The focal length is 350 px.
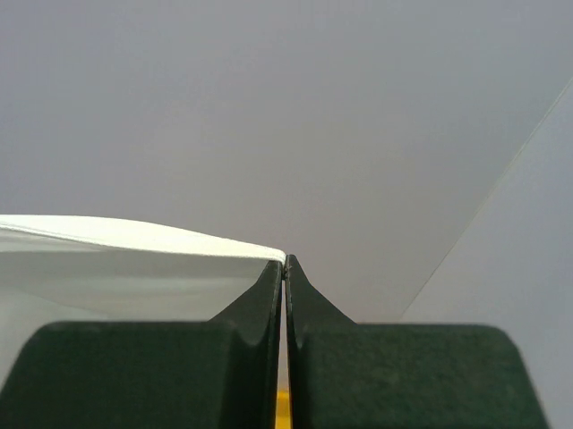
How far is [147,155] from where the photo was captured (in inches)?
16.39

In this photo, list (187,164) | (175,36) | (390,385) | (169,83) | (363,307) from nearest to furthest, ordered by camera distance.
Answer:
(390,385), (175,36), (169,83), (187,164), (363,307)

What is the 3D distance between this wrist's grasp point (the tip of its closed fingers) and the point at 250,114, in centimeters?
27.8

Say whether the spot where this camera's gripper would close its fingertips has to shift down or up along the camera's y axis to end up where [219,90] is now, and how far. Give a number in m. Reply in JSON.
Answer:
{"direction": "up", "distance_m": 0.156}

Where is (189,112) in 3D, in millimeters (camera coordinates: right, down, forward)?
(-108, -118, 388)

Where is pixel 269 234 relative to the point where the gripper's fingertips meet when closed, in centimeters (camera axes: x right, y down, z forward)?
(-2.3, 0.3, 32.7)

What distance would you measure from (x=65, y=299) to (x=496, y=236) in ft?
1.519

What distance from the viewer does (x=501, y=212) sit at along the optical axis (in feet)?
1.388

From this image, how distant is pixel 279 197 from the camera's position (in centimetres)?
44.5

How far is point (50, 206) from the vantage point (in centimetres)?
45.0

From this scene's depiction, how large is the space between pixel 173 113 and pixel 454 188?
347 mm

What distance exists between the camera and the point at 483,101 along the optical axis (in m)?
0.378

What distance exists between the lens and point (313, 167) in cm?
42.2

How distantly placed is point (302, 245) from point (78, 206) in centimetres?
29.7

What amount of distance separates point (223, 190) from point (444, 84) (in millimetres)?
278

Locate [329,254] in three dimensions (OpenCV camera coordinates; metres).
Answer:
(0.060, 0.050, 0.494)

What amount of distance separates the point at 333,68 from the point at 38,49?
0.304 meters

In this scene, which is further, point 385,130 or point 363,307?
point 363,307

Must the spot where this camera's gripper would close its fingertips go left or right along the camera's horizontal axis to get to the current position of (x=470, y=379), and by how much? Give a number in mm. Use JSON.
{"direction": "right", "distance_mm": 18}

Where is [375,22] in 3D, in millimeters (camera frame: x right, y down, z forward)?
(86, -190, 338)

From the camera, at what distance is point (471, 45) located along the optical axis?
1.144 feet

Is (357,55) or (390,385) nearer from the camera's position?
(390,385)

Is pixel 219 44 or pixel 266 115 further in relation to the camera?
pixel 266 115

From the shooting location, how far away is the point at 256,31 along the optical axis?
344 mm

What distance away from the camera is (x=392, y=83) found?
0.368 m

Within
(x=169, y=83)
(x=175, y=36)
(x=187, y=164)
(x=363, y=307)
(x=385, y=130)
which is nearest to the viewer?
(x=175, y=36)

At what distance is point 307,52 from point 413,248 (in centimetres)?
29.2
